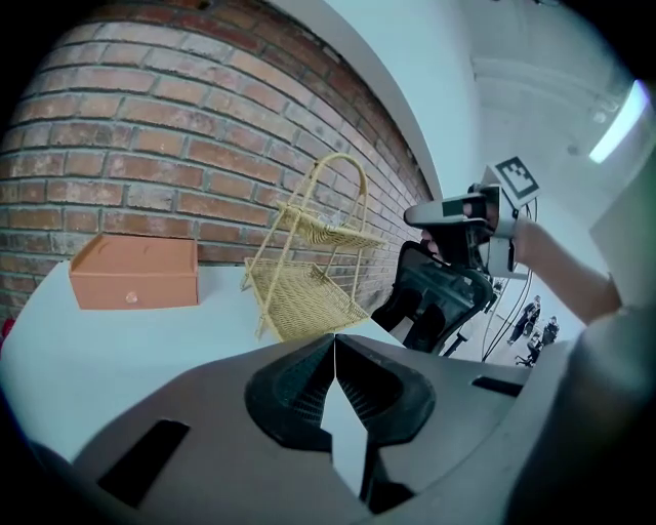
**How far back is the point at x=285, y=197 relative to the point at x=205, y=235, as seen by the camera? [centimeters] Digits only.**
9.6

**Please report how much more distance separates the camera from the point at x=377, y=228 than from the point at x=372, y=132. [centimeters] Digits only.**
32.9

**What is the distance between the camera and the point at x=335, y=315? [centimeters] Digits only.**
35.1

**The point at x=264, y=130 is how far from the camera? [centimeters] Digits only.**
29.1

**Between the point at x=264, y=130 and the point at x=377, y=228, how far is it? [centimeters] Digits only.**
67.8

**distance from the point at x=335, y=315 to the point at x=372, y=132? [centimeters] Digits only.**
64.7

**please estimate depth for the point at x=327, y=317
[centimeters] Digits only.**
33.4

